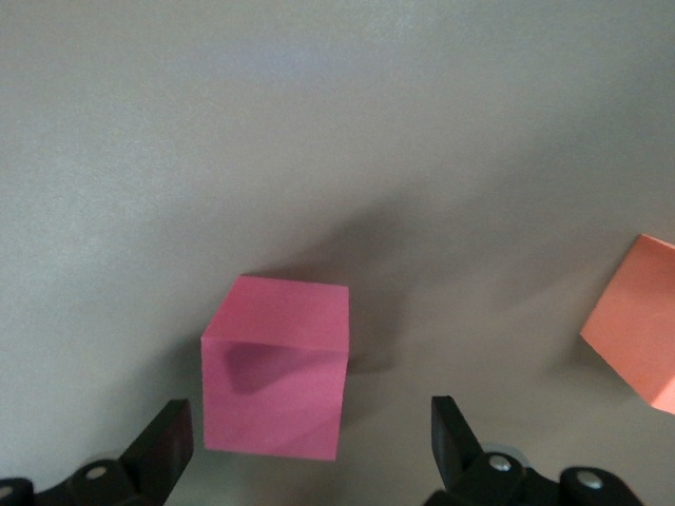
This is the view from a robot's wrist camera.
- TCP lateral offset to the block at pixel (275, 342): 0.013 metres to the left
